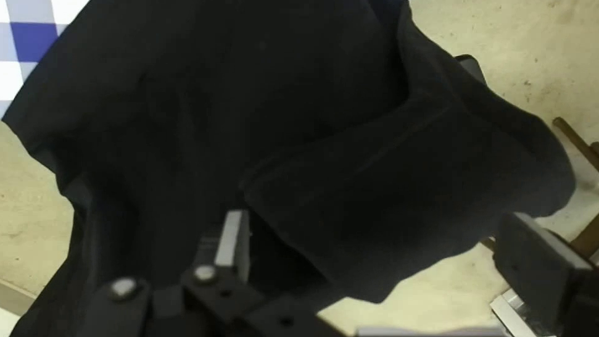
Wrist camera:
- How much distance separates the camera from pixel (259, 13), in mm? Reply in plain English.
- Close to 420 millimetres.
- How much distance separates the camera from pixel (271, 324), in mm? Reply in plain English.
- Close to 89 millimetres.
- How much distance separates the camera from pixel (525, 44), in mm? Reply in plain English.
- Close to 1505 millimetres.
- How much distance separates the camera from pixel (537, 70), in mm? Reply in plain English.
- Close to 1563 millimetres.
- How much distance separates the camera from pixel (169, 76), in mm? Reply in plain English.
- Close to 484 millimetres.
